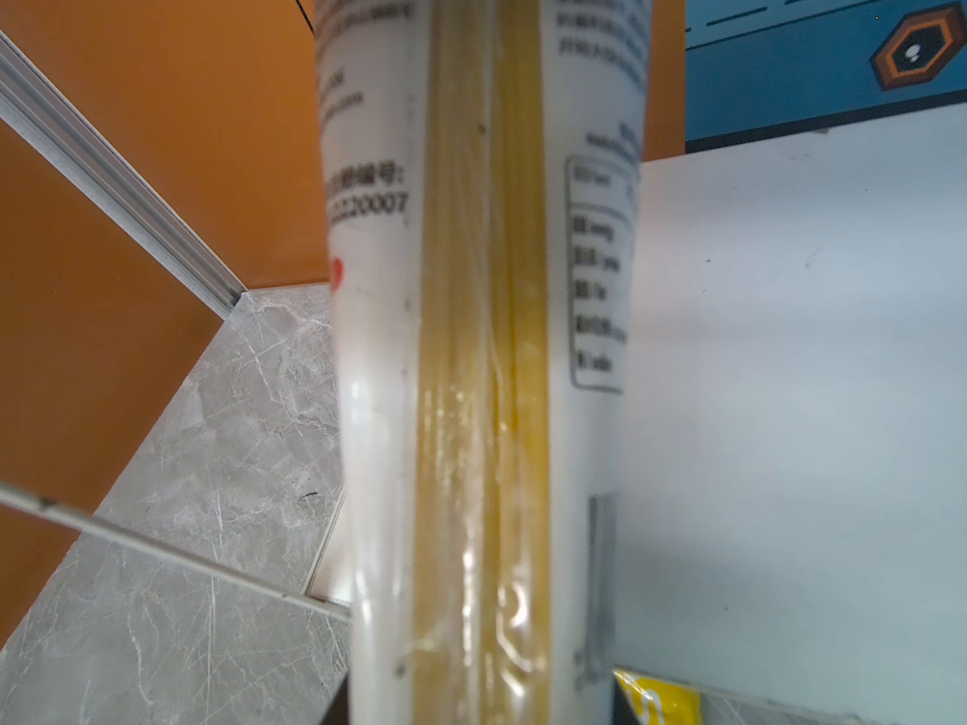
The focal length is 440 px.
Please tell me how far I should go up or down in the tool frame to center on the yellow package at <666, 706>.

down: 137 mm

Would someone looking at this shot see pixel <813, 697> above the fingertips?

nope

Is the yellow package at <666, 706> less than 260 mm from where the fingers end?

yep

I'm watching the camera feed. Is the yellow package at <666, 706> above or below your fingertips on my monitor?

below

